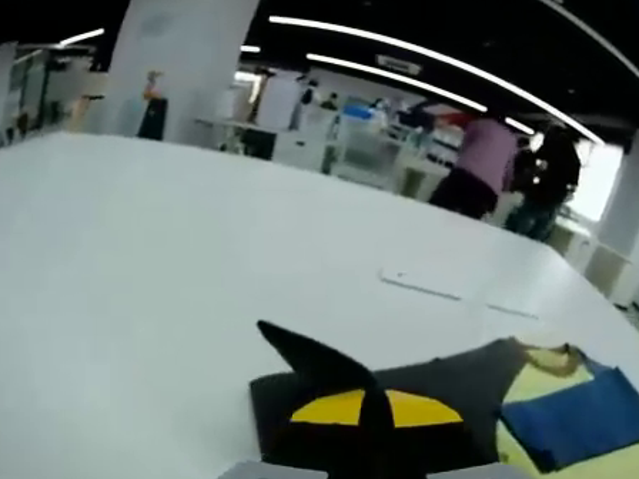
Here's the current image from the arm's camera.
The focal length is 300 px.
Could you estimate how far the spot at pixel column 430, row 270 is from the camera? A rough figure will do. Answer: 0.49 m
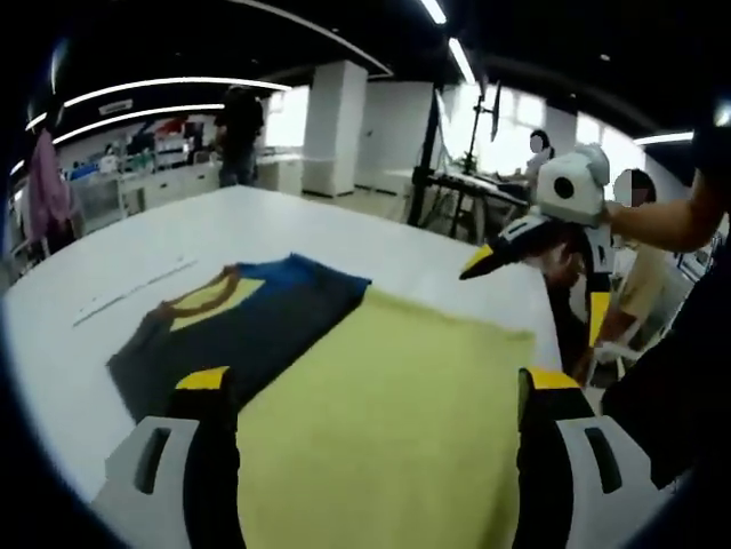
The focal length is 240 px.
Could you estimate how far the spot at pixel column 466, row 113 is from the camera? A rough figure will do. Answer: 3.76 m
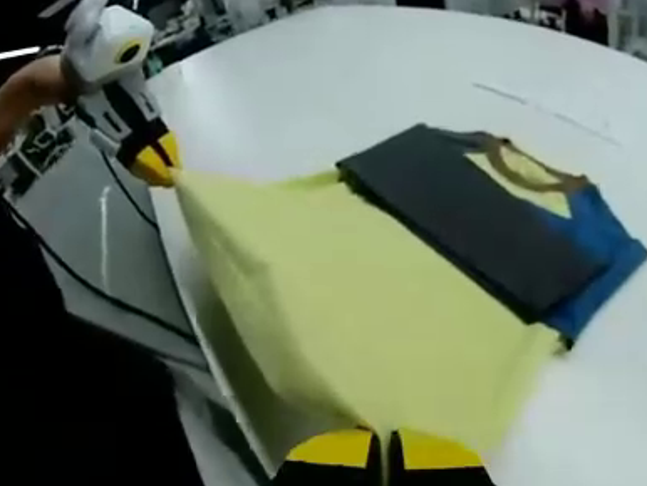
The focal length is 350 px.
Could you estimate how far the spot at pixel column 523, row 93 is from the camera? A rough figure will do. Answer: 0.50 m
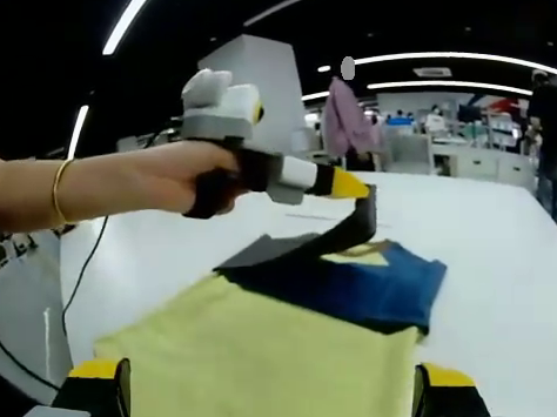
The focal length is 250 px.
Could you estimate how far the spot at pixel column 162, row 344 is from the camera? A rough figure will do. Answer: 0.24 m
